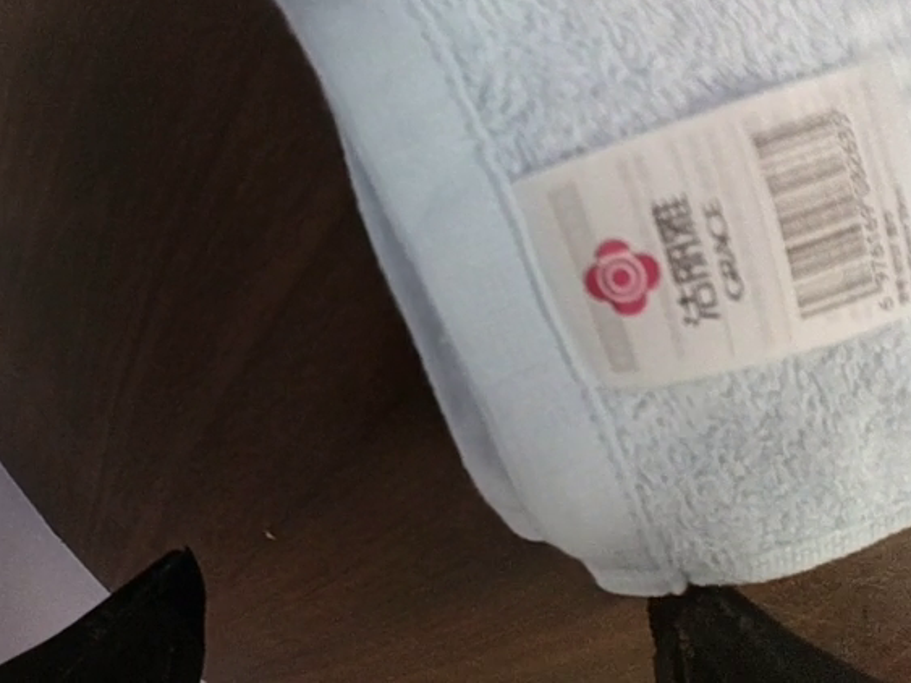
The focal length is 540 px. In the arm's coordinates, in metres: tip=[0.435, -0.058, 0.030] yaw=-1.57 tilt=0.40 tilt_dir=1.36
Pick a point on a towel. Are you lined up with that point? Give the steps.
Towel: at (596, 26)
Going straight down, the gripper lands at: (462, 530)
Gap right in the image ≈ 0.021 m
Gap up in the image ≈ 0.093 m
Image right, in the arm's axes = (cos(yaw), sin(yaw)) = (cos(-1.57), sin(-1.57)) = (0.001, -1.000)
Image up, in the arm's axes = (-sin(yaw), cos(yaw)) = (1.000, 0.001)
Move = gap right · image right + gap up · image up = 0.021 · (0.001, -1.000) + 0.093 · (1.000, 0.001) = (0.093, -0.021) m
Goal = tip + move = (0.435, -0.058) + (0.093, -0.021) = (0.528, -0.079) m
Length of the move = √(0.093² + (-0.021)²) = 0.095 m
Lined up (within 0.02 m)? 0.095 ≥ 0.02, so no
